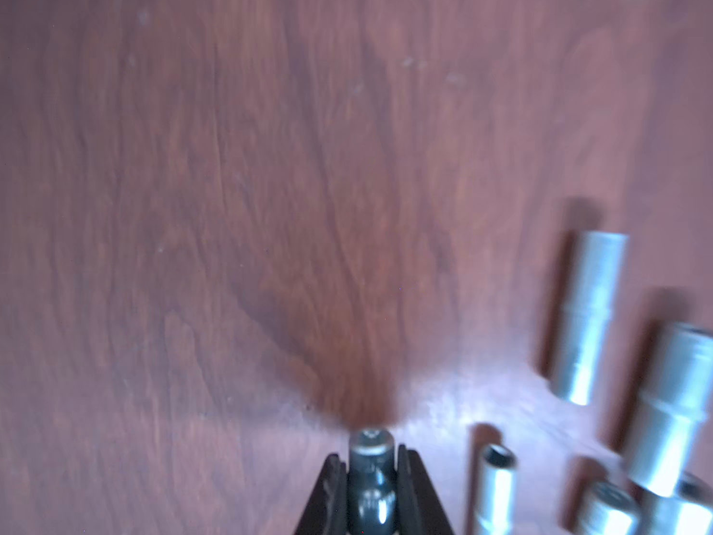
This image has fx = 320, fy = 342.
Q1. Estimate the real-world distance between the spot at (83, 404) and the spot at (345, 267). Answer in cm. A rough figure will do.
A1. 10cm

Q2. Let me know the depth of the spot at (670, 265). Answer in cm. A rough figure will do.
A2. 10cm

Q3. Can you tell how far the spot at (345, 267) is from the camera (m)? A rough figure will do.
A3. 0.10m

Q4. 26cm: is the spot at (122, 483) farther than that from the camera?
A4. no

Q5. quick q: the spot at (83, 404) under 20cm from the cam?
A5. yes

